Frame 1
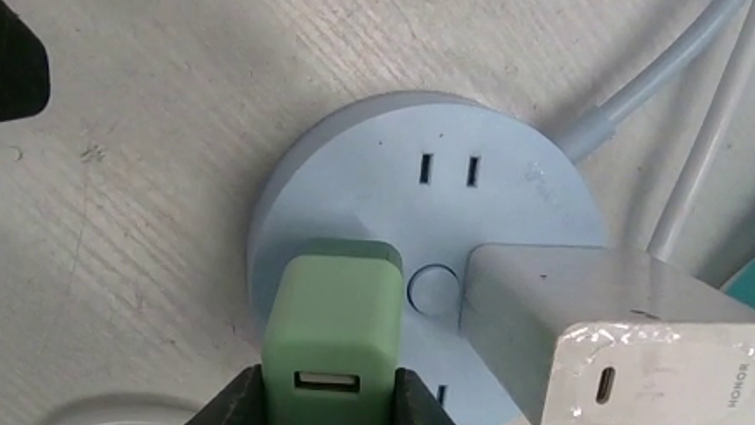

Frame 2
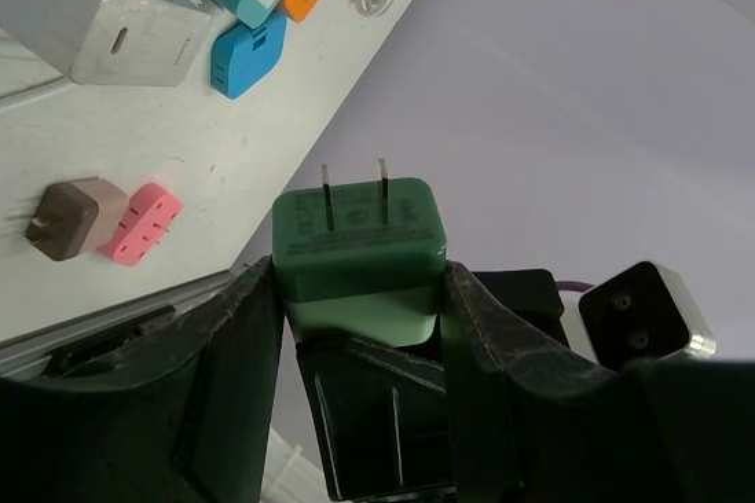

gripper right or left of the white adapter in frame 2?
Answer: right
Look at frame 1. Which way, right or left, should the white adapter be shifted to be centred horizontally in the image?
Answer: left
